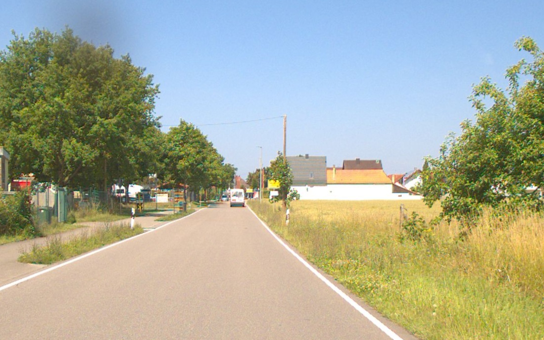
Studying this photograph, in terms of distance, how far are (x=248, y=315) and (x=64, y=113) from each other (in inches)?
1888

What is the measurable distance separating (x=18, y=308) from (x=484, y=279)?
25.2ft

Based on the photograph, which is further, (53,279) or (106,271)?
(106,271)

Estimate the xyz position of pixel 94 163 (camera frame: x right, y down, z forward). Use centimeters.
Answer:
(-1379, -50, 6178)

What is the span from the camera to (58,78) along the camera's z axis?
185 ft

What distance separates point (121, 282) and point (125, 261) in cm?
489

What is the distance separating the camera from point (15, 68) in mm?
58678

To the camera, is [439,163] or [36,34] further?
[36,34]

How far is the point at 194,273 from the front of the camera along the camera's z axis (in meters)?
16.4

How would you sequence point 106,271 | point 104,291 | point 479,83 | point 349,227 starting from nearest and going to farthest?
point 104,291
point 106,271
point 479,83
point 349,227

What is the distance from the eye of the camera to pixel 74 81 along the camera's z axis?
182 ft

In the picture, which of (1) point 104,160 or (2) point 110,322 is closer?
(2) point 110,322

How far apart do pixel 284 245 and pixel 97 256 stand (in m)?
7.68

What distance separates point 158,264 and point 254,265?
2.28 m

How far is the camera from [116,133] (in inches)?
2208

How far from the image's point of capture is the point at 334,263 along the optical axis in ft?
56.7

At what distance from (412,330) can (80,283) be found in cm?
686

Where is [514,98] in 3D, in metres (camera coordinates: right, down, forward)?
(5.55, -1.55, 18.71)

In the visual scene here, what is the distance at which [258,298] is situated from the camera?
1247 centimetres

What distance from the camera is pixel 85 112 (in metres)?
58.8

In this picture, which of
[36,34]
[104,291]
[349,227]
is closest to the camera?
[104,291]

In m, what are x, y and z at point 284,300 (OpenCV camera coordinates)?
(0.19, 1.93, 12.35)

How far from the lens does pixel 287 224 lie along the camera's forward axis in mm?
35745
